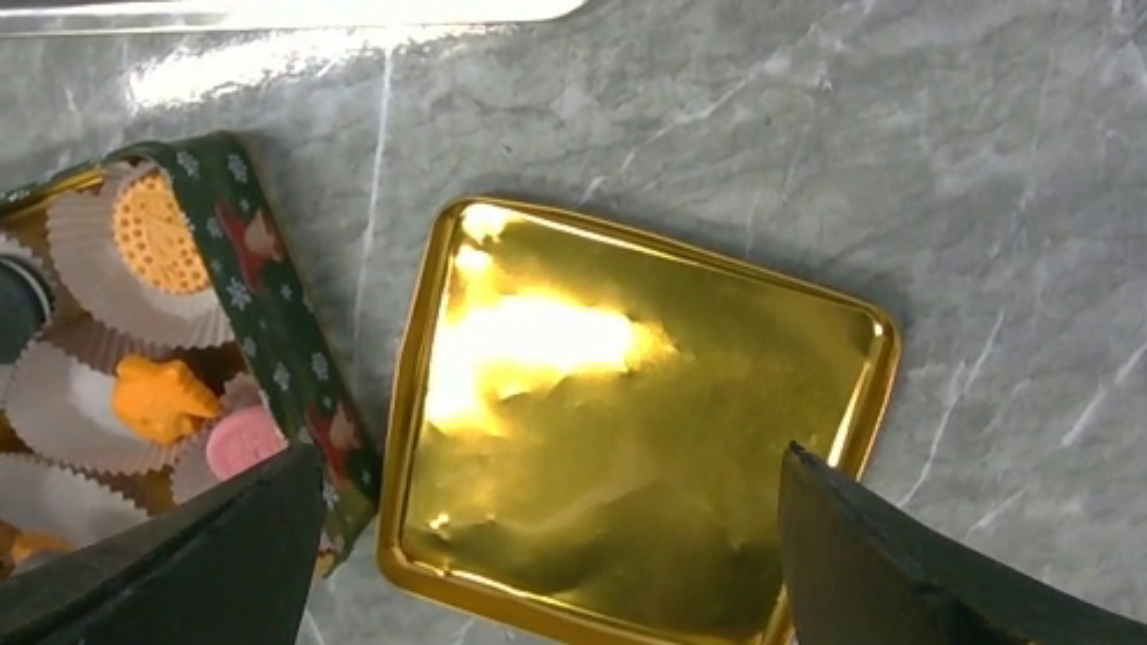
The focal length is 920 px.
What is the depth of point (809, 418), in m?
0.346
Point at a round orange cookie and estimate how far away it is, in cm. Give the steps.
Position in the image: (149, 228)
Edge pixels: (130, 186), (176, 292)
Size in pixels = √((176 − 130)² + (292 − 186)²) = 116 px
Real size ≈ 4.3 cm
Depth = focal length × real size ÷ size in pixels = 920 × 4.3 ÷ 116 = 34.1 cm
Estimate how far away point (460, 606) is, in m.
0.388
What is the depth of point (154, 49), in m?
0.344
